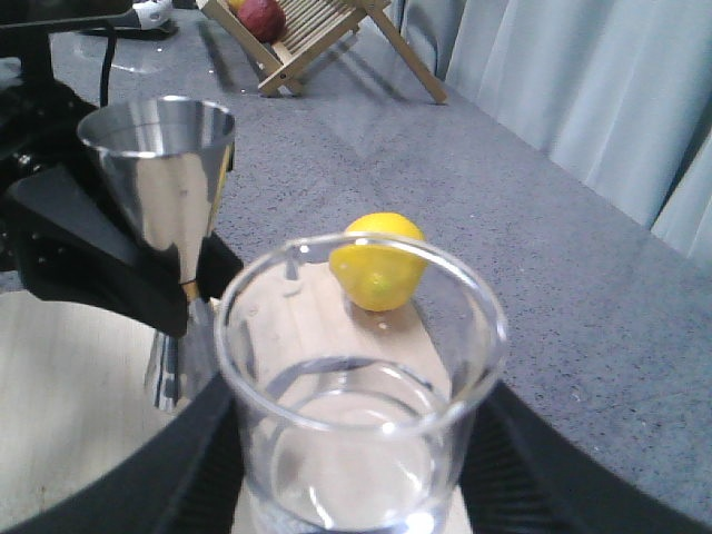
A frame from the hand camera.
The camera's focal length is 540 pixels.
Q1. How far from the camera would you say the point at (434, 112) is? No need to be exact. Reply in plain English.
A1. Measured from the camera, the point at (434, 112) is 0.81 m away.

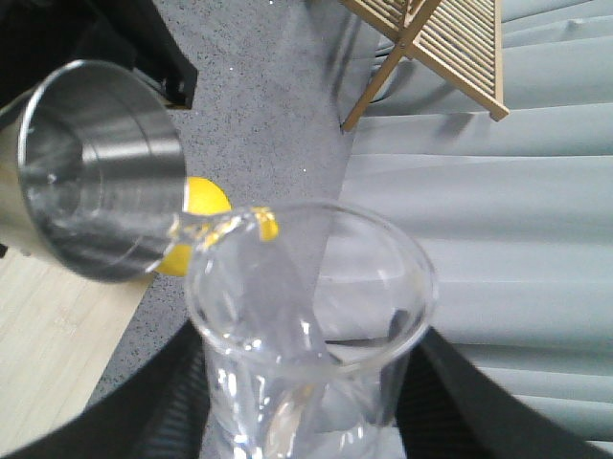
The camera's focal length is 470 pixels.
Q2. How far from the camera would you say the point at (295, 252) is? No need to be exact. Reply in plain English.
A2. Measured from the camera, the point at (295, 252) is 0.13 m away.

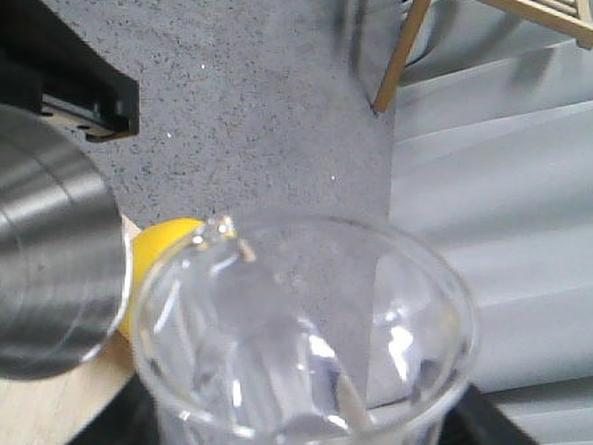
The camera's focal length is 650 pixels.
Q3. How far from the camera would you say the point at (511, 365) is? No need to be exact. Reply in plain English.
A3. Measured from the camera, the point at (511, 365) is 0.60 m away.

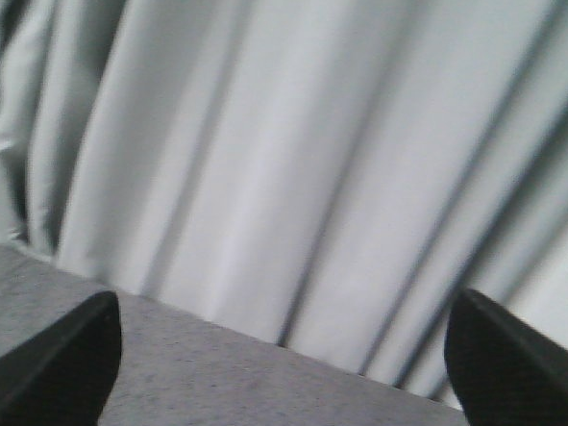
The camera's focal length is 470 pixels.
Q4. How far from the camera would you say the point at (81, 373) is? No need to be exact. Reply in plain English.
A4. Measured from the camera, the point at (81, 373) is 0.09 m away.

